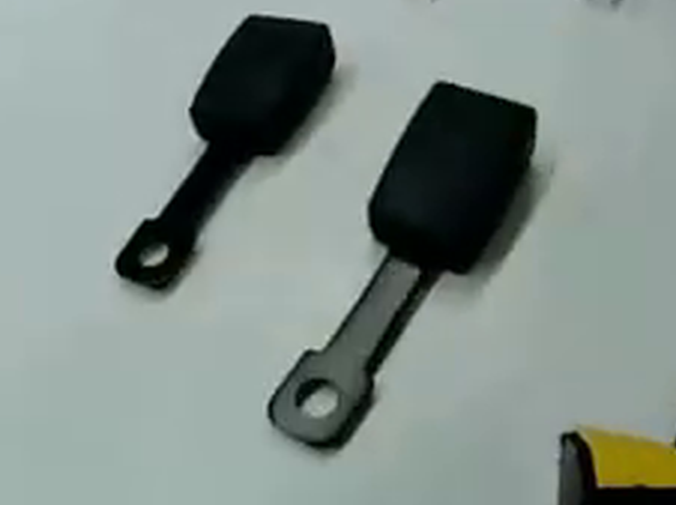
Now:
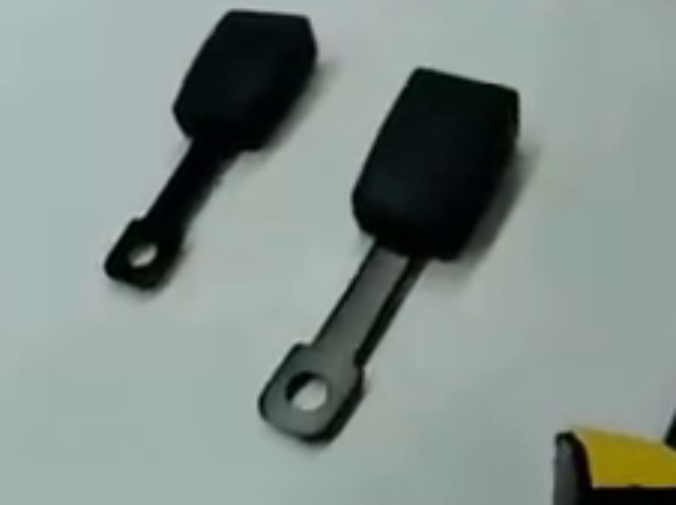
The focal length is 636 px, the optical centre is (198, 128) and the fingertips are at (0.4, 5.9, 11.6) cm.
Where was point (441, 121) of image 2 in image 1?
[459, 135]
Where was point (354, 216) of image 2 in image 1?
[369, 226]
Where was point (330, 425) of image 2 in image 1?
[339, 432]
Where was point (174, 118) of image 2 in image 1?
[191, 120]
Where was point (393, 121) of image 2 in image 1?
[411, 133]
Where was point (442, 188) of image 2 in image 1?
[458, 201]
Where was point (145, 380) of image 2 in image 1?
[153, 384]
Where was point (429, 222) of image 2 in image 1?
[444, 235]
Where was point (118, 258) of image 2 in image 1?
[128, 257]
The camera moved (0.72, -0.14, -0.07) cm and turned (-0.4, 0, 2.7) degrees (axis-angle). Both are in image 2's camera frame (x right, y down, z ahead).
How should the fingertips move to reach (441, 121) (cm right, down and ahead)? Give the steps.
Match in image 1: (459, 135)
Lens distortion: too large to triangulate
Depth ≈ 23.2 cm
Right of the camera ≈ 9.3 cm
Down from the camera ≈ -0.3 cm
From the fingertips = (right, down, depth) - fingertips = (9.3, -0.3, 23.2) - (0.4, 5.9, 11.6) = (8.9, -6.2, 11.6) cm
Is that point where the fingertips would close? no
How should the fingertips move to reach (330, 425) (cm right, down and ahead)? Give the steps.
Match in image 1: (339, 432)
Lens distortion: too large to triangulate
Depth ≈ 18.8 cm
Right of the camera ≈ 4.3 cm
Down from the camera ≈ 9.7 cm
From the fingertips = (right, down, depth) - fingertips = (4.3, 9.7, 18.8) - (0.4, 5.9, 11.6) = (3.9, 3.8, 7.2) cm
Is that point where the fingertips would close? no
